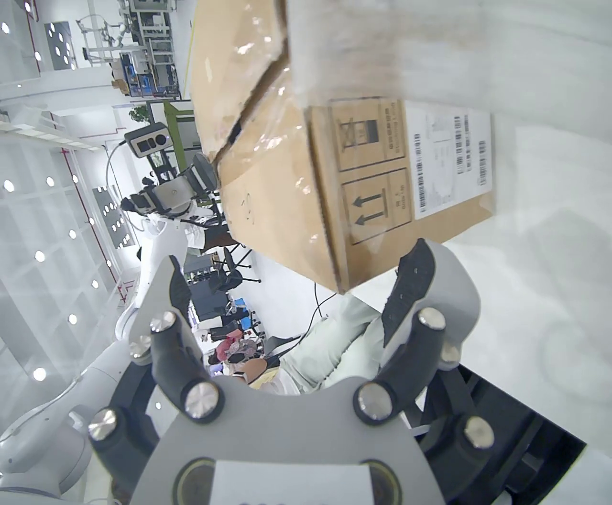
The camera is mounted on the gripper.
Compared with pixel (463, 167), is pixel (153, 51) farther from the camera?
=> Yes.
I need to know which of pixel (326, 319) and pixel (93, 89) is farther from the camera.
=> Pixel (93, 89).
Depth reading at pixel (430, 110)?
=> 0.4 feet.
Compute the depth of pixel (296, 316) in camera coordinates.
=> 8.0 feet.
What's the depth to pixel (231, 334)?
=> 13.0 feet.
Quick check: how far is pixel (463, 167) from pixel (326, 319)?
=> 2.5 feet.
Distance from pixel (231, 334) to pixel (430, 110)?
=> 14.3 feet.
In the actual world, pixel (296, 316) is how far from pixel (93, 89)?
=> 19.9 feet.
